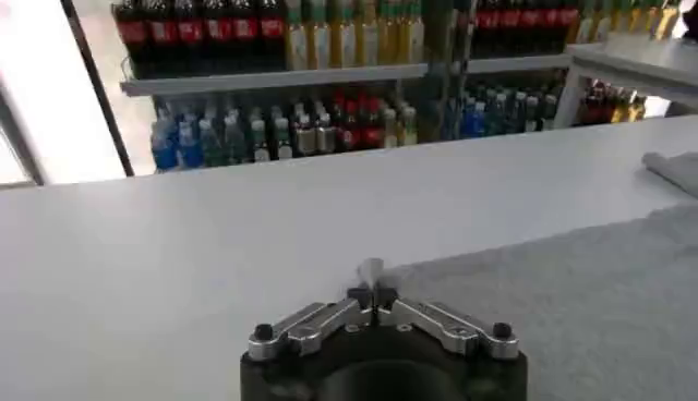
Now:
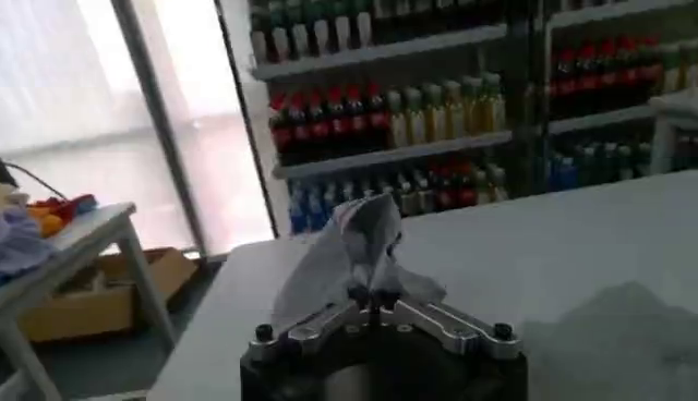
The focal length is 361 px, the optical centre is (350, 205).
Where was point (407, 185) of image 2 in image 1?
[305, 119]
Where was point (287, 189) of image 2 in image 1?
[150, 112]
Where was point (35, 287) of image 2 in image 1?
out of view
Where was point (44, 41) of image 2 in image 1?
out of view
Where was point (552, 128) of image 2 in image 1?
[470, 66]
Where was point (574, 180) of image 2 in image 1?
[483, 128]
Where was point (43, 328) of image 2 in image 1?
out of view
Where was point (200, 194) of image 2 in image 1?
[28, 109]
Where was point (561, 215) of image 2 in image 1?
[501, 171]
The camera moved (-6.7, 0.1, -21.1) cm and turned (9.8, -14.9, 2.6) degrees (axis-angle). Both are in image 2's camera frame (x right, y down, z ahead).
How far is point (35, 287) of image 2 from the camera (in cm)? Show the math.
Same point in image 1: out of view, so can't triangulate
Estimated depth ≈ 68.8 cm
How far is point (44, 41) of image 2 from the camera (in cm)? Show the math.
Same point in image 1: out of view, so can't triangulate
Estimated depth ≈ 177.7 cm
